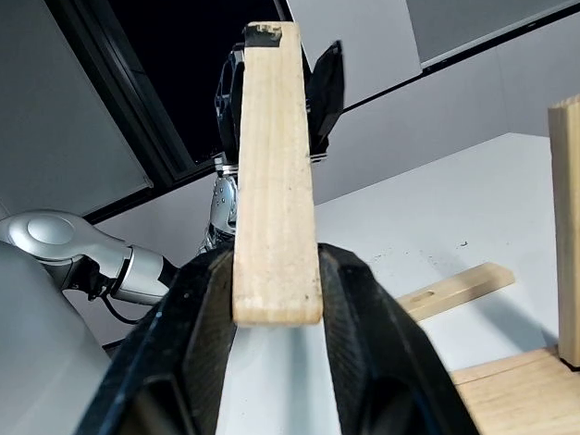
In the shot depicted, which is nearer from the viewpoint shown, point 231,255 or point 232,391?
point 231,255

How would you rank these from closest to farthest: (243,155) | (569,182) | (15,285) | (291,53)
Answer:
(243,155) < (291,53) < (569,182) < (15,285)

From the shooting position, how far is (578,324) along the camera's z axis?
215 mm

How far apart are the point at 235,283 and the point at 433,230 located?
1.741 ft

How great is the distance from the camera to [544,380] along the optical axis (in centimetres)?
22.5

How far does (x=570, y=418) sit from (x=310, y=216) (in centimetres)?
26.9

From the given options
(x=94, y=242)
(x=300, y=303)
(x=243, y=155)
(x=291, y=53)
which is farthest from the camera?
(x=94, y=242)

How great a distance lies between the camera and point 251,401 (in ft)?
1.137

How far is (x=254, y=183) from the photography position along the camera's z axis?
0.338 feet

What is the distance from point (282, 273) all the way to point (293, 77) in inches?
3.75

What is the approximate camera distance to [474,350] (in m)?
0.294

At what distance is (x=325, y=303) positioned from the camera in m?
0.085

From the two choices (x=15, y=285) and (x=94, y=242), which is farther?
(x=94, y=242)

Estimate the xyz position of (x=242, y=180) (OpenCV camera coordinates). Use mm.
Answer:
(-17, -13, 104)

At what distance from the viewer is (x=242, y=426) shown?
31.9cm

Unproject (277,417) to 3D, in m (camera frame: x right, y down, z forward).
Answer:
(-0.014, 0.231, 0.311)

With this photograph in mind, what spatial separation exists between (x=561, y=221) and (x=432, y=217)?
0.387 meters

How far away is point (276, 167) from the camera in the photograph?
0.348ft

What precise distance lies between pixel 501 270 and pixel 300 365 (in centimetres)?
29.1

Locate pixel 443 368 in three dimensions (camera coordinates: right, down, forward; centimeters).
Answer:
(3.0, 2.9, 5.3)

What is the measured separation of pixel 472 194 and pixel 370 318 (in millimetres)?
649

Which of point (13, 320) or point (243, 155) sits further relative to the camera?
point (13, 320)

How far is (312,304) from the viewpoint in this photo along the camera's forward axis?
0.085m
